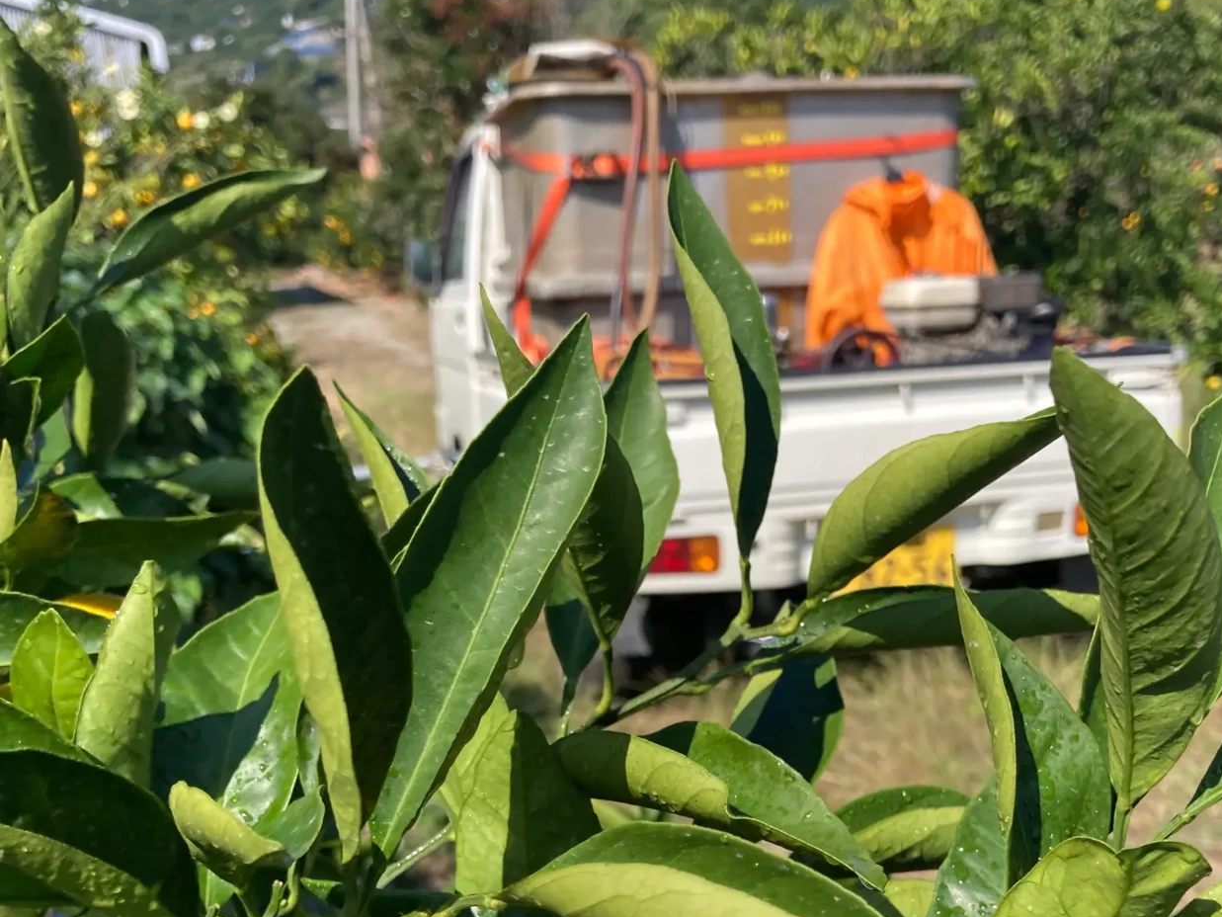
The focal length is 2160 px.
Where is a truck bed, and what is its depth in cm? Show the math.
Location: (880, 426)
Edge pixels: (680, 498), (1181, 411)
Apparent span = √((1181 - 680)² + (498 - 411)²) = 508 px
True span ≈ 109.3 cm
Depth = focal length · true span / apparent span = 2160 · 109.3 / 508 = 464.7 cm
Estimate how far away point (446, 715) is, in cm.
145.3
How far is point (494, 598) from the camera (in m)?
1.458
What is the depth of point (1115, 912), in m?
1.370
